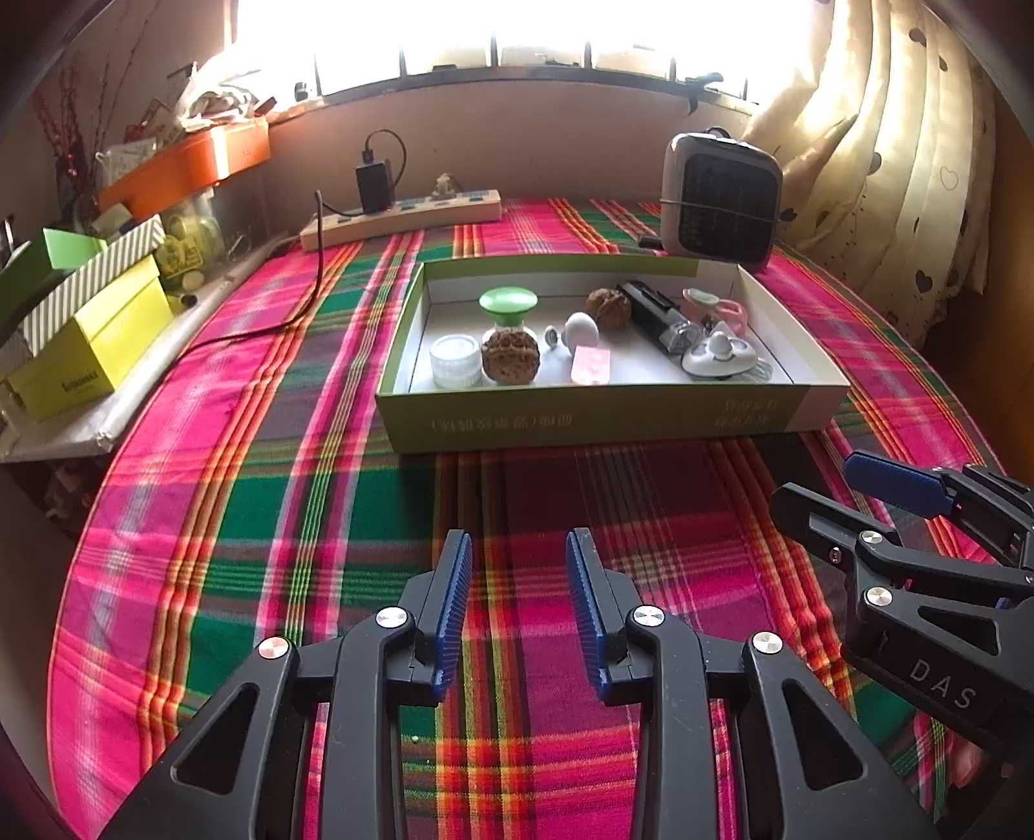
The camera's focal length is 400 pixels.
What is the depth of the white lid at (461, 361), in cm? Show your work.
Physical size ~ 2.6 cm
Opposite edges: (430, 361), (481, 361)
Size in pixels = 481 - 430 = 51 px
Distance = focal length * physical size / size in pixels = 400 * 2.6 / 51 = 20.4 cm
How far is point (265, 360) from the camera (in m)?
0.244
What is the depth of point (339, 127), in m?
0.426
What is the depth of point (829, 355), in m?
0.238
